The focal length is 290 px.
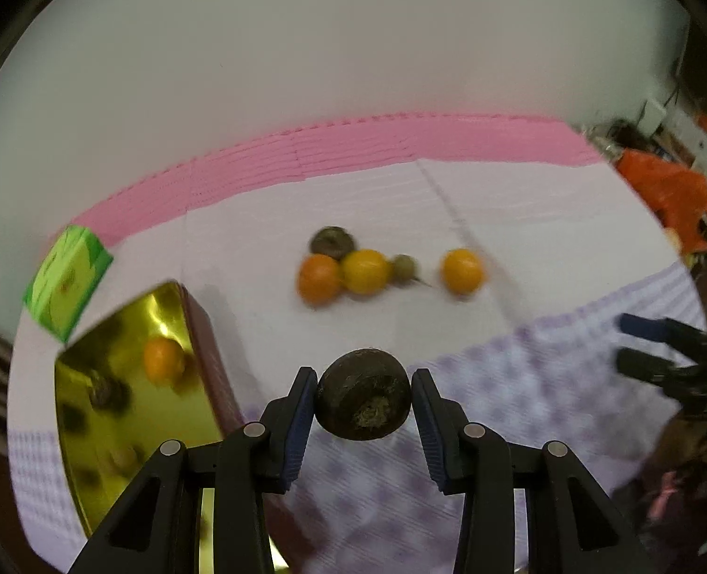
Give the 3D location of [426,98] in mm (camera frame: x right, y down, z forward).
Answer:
(123, -330, 413)

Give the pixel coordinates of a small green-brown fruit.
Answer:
(404, 267)

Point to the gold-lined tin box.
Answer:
(118, 405)

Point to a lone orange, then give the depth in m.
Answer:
[461, 271], 0.220 m

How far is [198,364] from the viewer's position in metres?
0.160

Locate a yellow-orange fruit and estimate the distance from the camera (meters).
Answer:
(365, 271), 0.217 meters

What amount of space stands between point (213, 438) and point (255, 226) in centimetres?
21.0

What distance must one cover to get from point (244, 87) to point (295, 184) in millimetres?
193

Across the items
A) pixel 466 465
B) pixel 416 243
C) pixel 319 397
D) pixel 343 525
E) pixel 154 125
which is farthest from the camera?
pixel 154 125

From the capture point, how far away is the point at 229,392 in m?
0.193

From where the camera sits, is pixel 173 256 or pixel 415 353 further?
pixel 173 256

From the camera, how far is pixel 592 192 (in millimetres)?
345

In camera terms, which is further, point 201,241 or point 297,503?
point 201,241

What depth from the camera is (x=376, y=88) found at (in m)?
0.384

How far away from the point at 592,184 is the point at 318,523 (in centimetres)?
60.8

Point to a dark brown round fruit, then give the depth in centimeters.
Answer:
(363,401), 10.2 centimeters

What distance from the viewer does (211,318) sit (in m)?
0.232

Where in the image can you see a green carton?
[67, 278]

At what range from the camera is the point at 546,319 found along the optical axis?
0.223 metres

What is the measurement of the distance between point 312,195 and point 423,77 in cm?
30.1

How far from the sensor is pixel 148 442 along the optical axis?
0.549 ft

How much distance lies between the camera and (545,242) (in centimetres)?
27.6

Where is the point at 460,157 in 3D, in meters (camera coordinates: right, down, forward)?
(0.149, -0.185, 0.361)
